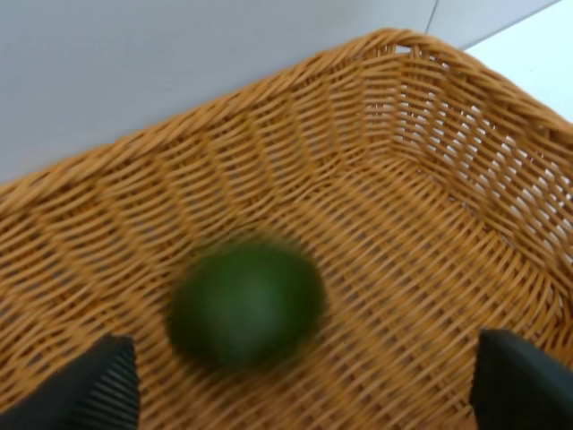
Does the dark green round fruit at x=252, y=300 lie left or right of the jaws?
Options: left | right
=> left
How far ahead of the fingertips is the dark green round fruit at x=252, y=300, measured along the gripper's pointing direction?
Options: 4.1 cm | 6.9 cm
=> 6.9 cm
